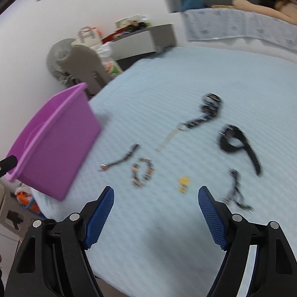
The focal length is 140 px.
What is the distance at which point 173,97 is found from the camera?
48.0cm

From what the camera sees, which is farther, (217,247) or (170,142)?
(170,142)

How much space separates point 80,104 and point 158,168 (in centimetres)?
29.4

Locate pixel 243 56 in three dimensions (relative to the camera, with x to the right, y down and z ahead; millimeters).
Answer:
(620, -633, 629)

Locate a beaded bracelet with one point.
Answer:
(143, 172)

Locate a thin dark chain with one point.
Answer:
(235, 189)

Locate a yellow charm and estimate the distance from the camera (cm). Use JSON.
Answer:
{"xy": [184, 182], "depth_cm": 27.1}

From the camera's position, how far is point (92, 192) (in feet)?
1.069

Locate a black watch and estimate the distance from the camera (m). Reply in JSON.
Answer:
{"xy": [237, 143], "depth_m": 0.288}

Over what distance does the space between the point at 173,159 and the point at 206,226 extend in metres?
0.166

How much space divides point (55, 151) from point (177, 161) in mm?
307

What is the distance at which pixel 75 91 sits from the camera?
0.338 m

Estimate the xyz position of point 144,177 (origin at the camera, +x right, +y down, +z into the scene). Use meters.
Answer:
(-0.010, 0.064, 0.311)

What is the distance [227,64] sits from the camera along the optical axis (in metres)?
0.578

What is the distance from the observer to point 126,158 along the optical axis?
360 millimetres

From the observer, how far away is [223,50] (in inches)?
30.51

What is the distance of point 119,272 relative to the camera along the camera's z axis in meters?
0.187

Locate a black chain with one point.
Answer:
(209,107)

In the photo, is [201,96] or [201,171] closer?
[201,171]

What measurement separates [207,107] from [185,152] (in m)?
0.163

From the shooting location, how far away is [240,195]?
21.6 centimetres

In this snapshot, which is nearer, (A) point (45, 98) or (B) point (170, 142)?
(B) point (170, 142)

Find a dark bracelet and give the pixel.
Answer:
[123,159]
